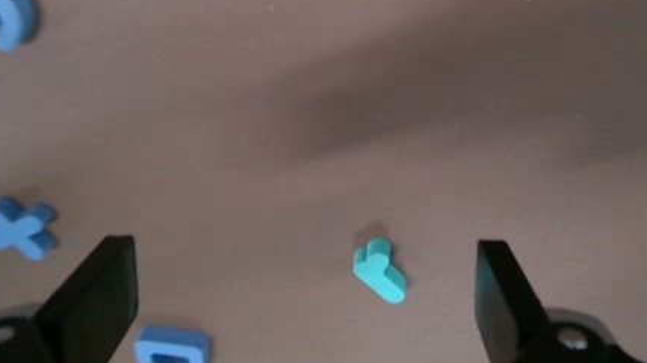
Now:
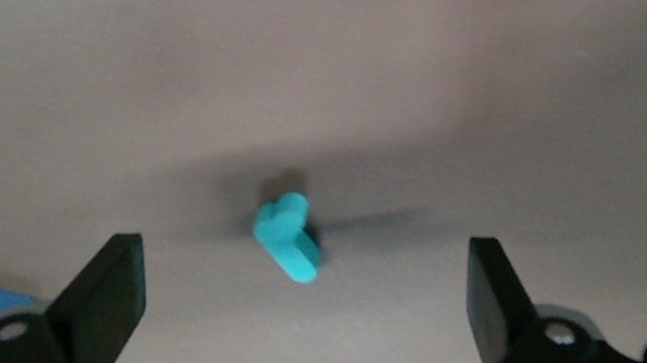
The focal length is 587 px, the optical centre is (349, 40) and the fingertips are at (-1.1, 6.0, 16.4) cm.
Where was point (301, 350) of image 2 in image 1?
[403, 351]
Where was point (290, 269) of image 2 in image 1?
[385, 295]
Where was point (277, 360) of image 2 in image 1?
[386, 361]
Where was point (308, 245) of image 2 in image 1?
[396, 275]
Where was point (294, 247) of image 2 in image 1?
[385, 278]
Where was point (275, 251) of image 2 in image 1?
[372, 283]
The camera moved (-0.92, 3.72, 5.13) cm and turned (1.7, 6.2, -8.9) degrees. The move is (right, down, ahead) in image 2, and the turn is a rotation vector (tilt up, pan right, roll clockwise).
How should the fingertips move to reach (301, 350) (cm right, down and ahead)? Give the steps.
Match in image 1: (403, 351)
Lens distortion: small
Without the rotation = (403, 351) rotated by (-1.7, -6.2, 8.9) degrees = (289, 373)
Parallax in y = 373 - 350 = 23 px
Pixels from centre = 373 - 40 = 333 px
Depth = (focal length * move down - pixels from centre * move ahead) / parallax = (587 * 3.72 - 333 * 5.13) / 23 = (2183.64 - 1708.29) / 23 = 475.35 / 23 = 20.7 cm
Right of the camera = (x - centre x) * depth / focal length = (301 - 349) * 20.7 / 587 = -1.7 cm
Down from the camera = (y - centre y) * depth / focal length = (350 - 40) * 20.7 / 587 = 10.9 cm
From the fingertips = (right, down, depth) - fingertips = (-1.7, 10.9, 20.7) - (-1.1, 6.0, 16.4) = (-0.6, 4.9, 4.3) cm
Between the fingers? no
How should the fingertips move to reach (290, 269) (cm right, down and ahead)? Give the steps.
Match in image 1: (385, 295)
Lens distortion: small
Without the rotation = (385, 295) rotated by (-1.7, -6.2, 8.9) degrees = (280, 314)
Parallax in y = 314 - 269 = 45 px
Pixels from centre = 314 - 40 = 274 px
Depth = (focal length * move down - pixels from centre * move ahead) / parallax = (587 * 3.72 - 274 * 5.13) / 45 = (2183.64 - 1405.62) / 45 = 778.02 / 45 = 17.3 cm
Right of the camera = (x - centre x) * depth / focal length = (290 - 349) * 17.3 / 587 = -1.7 cm
Down from the camera = (y - centre y) * depth / focal length = (269 - 40) * 17.3 / 587 = 6.7 cm
From the fingertips = (right, down, depth) - fingertips = (-1.7, 6.7, 17.3) - (-1.1, 6.0, 16.4) = (-0.6, 0.7, 0.9) cm
Between the fingers? maybe
